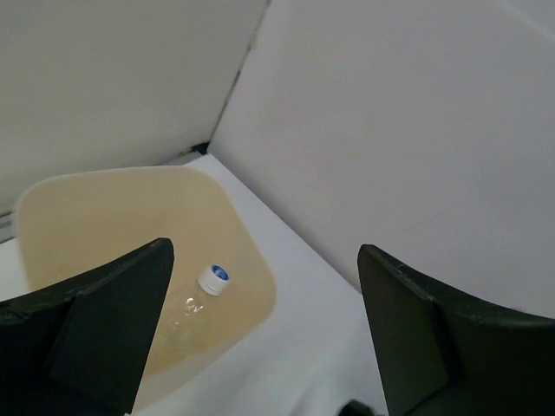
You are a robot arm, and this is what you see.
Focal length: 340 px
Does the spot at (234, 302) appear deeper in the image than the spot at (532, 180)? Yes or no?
No.
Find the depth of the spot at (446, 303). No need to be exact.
79 mm.
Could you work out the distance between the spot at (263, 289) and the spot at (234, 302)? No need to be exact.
67 mm.
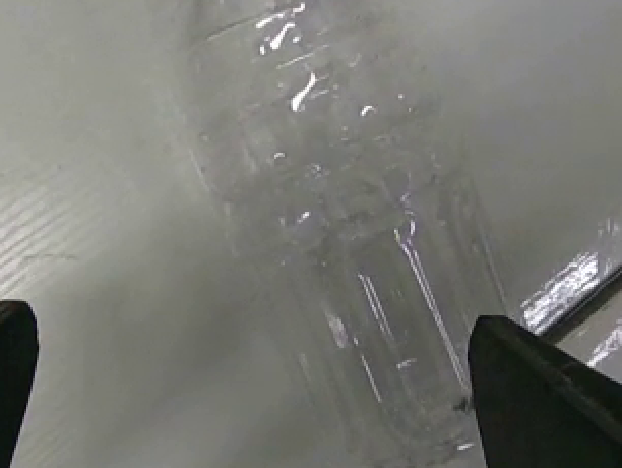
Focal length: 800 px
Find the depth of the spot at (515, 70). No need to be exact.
263 mm.
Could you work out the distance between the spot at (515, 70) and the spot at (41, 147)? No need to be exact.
152 mm.
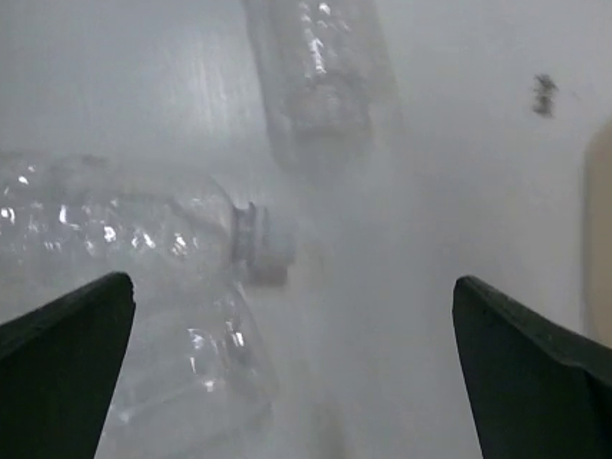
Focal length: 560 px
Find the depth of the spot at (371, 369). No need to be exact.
303 mm.
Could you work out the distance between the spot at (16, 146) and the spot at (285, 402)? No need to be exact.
198 mm.
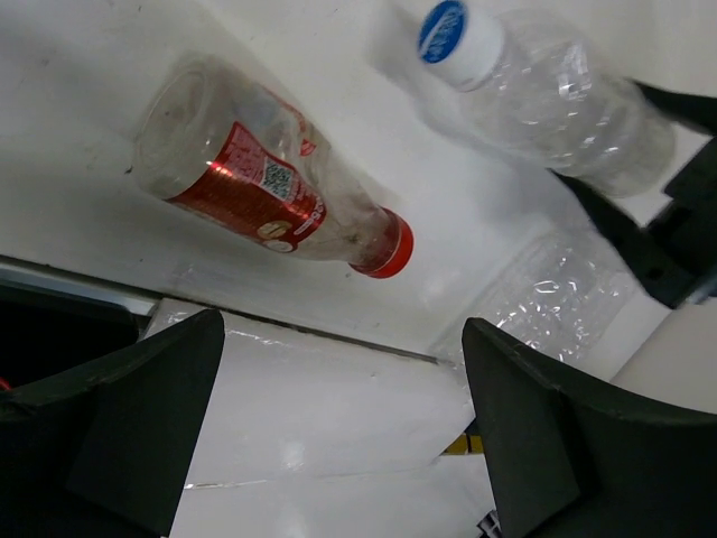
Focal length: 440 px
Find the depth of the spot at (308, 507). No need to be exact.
437 mm.
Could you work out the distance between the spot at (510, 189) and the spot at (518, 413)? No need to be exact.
265 mm.
